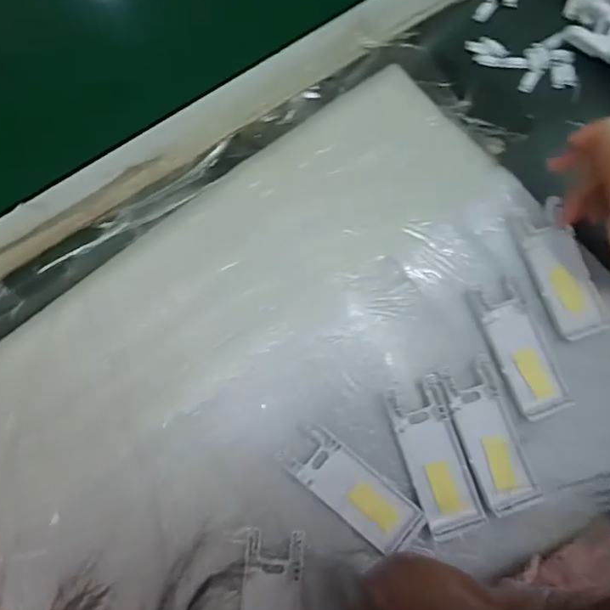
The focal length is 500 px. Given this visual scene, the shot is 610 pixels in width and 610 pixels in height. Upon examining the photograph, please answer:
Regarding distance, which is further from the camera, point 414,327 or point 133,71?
point 133,71

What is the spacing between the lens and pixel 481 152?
15.69 inches

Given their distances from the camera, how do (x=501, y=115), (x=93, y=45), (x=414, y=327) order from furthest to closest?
(x=93, y=45) > (x=501, y=115) > (x=414, y=327)

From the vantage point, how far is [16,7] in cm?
66.2

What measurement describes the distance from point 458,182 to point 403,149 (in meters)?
0.050

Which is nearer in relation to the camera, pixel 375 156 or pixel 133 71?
pixel 375 156

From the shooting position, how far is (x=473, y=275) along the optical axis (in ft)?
1.239

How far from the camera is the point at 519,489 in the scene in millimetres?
342

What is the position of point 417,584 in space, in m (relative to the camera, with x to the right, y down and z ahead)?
(0.074, 0.184, 0.323)

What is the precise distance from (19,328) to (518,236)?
1.244ft

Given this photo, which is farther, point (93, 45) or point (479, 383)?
point (93, 45)

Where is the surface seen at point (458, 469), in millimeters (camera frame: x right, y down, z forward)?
(107, 114, 344)

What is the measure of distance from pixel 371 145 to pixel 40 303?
0.276 metres

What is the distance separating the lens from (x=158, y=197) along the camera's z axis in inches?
15.03

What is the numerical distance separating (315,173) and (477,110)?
0.153 m

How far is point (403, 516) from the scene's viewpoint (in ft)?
1.112

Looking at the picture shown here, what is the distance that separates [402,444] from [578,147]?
0.233 m

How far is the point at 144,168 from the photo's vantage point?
0.392 metres

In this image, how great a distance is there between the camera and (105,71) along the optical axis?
75.2cm

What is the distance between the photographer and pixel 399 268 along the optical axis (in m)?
0.380

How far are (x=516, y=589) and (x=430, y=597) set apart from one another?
0.054 metres

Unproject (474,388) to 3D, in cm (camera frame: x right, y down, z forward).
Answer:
(12.3, 6.1, 36.1)

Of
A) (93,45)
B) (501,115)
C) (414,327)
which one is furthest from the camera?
(93,45)
